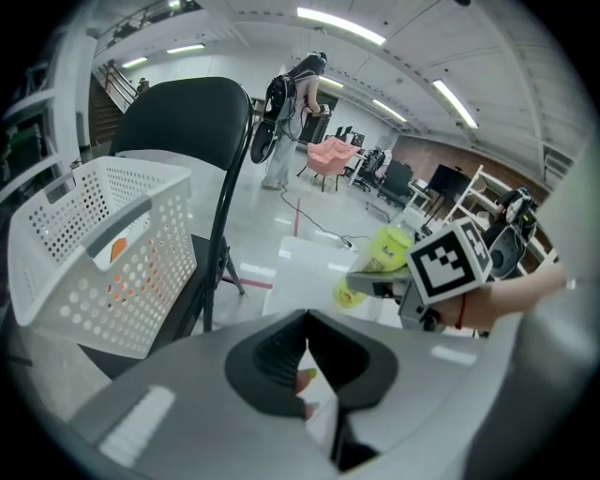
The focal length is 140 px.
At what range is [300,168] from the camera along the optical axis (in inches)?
112.89

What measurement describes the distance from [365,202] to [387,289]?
8.924 feet

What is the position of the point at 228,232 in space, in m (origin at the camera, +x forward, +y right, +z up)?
(0.925, -0.540, 0.050)

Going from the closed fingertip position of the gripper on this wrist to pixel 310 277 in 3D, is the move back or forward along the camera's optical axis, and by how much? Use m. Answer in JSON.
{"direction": "forward", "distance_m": 0.224}

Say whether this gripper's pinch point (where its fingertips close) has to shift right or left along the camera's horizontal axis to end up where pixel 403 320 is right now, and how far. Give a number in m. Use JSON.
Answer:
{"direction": "right", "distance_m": 0.114}

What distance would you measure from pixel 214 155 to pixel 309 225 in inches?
44.73

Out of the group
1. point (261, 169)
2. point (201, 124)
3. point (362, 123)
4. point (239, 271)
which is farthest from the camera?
point (362, 123)

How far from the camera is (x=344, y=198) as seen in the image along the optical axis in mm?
2298

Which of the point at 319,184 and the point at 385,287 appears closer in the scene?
the point at 385,287

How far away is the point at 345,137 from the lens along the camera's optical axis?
2636 mm

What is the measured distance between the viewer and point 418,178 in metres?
3.512

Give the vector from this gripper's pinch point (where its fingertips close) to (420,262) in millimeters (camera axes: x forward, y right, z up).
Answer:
(2, 102, 32)

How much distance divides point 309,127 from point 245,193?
5.759 m

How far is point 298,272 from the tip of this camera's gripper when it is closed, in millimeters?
224

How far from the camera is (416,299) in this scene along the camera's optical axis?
0.119 meters

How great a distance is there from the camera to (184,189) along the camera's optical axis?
0.149m

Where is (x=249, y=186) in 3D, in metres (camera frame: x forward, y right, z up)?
(1.547, -0.648, 0.639)

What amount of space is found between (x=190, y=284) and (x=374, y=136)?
19.934ft

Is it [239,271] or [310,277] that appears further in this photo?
[239,271]

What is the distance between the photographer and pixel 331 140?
2254mm

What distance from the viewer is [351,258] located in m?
0.439

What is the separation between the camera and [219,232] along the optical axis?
230 millimetres

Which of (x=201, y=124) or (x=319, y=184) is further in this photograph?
(x=319, y=184)

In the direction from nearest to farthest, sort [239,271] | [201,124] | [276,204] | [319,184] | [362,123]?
[201,124] → [239,271] → [276,204] → [319,184] → [362,123]

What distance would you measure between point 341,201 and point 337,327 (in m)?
2.248

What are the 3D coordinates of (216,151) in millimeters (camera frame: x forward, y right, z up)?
(200, -156, 156)

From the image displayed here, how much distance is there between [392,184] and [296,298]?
8.706 ft
